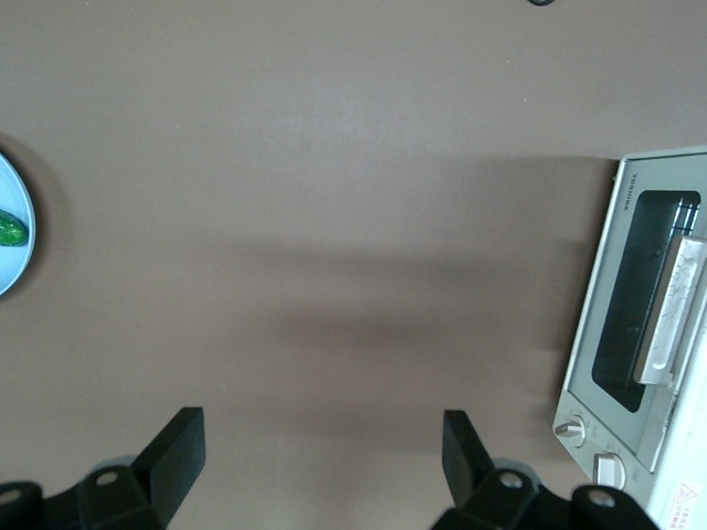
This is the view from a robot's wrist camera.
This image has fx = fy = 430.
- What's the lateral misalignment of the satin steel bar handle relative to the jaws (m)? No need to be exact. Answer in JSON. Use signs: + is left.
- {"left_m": -0.28}
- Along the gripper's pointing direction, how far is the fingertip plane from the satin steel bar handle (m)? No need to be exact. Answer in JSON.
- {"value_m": 0.21}
